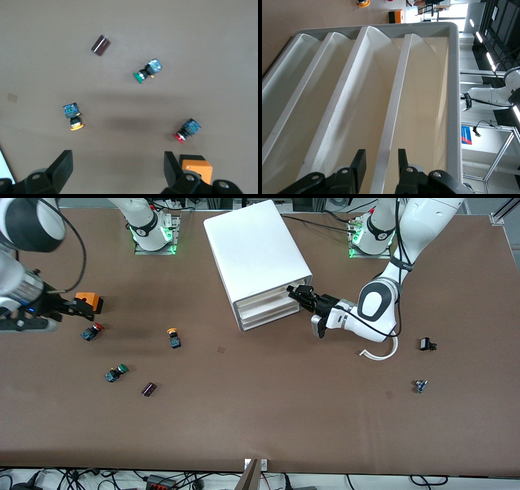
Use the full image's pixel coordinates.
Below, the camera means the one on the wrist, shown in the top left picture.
Right or left: which way to slide the gripper toward the red-capped button at (186, 130)? right
fingers to the yellow button at (72, 117) how far
In millimetres, please. Digits only. 343
What distance separates the red-capped button at (186, 130) from the camera, in millimetres? Digits only. 471
